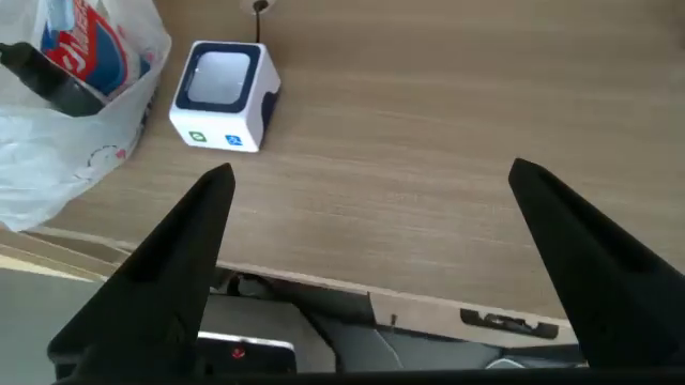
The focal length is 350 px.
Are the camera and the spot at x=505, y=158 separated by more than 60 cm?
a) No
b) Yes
a)

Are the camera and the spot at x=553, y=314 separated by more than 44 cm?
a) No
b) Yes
a)

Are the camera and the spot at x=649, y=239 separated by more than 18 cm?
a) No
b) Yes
b)

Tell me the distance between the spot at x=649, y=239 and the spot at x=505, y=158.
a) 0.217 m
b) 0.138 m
b)

